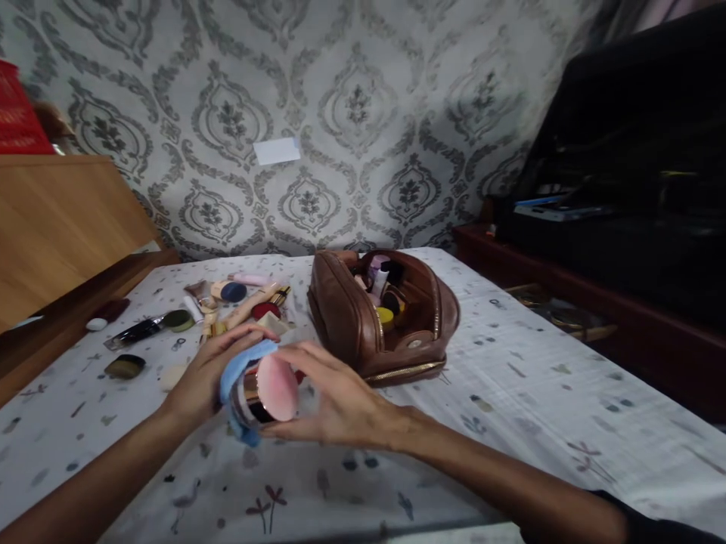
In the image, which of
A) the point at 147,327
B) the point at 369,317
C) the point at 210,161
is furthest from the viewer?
the point at 210,161

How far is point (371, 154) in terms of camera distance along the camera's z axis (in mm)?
756

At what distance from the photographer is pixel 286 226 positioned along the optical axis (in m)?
0.839

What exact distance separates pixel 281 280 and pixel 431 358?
41.0 centimetres

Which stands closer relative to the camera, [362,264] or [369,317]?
[369,317]

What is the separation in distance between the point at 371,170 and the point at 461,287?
54.7cm

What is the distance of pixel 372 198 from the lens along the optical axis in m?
0.850

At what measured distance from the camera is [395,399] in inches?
13.26

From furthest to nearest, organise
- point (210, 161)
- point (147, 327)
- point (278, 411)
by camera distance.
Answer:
point (210, 161) → point (147, 327) → point (278, 411)

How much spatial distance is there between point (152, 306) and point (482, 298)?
2.495 ft

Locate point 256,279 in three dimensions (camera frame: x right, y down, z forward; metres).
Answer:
(-0.273, 0.025, 0.566)

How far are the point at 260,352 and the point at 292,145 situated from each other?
757mm

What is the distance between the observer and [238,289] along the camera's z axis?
0.511m

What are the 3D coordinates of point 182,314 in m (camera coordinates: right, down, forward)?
(-0.391, 0.124, 0.445)

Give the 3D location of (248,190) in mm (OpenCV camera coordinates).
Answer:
(-376, -355, 716)

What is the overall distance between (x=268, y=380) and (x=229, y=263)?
0.613 metres

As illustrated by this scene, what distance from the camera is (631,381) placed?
412 millimetres

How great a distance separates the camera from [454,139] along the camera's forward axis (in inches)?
31.80

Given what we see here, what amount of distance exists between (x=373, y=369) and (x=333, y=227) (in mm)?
685

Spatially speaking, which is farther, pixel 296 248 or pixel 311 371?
pixel 296 248

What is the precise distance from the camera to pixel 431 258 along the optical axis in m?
0.724

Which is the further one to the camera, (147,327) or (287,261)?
(287,261)

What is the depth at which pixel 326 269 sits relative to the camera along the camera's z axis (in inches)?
15.32
